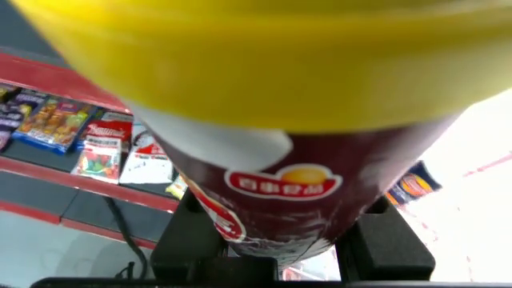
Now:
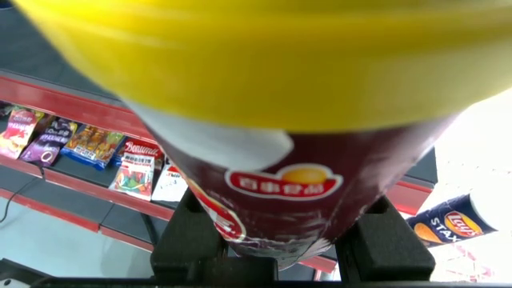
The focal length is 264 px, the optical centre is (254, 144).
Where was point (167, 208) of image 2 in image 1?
[137, 190]
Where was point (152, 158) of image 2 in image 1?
[118, 140]
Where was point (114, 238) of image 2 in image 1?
[78, 229]
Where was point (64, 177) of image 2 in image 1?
[18, 163]
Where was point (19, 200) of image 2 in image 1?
out of view
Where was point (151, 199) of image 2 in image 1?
[119, 182]
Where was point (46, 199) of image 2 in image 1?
out of view
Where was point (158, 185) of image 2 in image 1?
[126, 167]
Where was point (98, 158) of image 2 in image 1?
[57, 141]
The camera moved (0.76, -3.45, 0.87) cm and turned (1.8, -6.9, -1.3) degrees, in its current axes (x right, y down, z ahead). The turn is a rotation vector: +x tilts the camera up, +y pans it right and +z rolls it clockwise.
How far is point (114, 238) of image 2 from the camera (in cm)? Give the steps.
Match in image 1: (78, 229)
Lens distortion: small
With the camera's turn undone = (78, 229) rotated by (-1.8, 6.9, 1.3) degrees = (117, 229)
Parallax in y = 229 - 238 = -9 px, too small to triangulate
Estimated depth ≈ 109.3 cm
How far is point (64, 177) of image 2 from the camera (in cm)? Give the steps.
Match in image 1: (18, 163)
Lens distortion: small
With the camera's turn undone = (18, 163) rotated by (-1.8, 6.9, 1.3) degrees = (69, 165)
Parallax in y = 165 - 177 = -12 px
Pixels from centre = 165 - 144 = 21 px
Depth = (focal length * move down - pixels from centre * move ahead) / parallax = (264 * (-3.45) - 21 * 0.87) / (-12) = (-910.8 - 18.27) / (-12) = -929.07 / (-12) = 77.4 cm
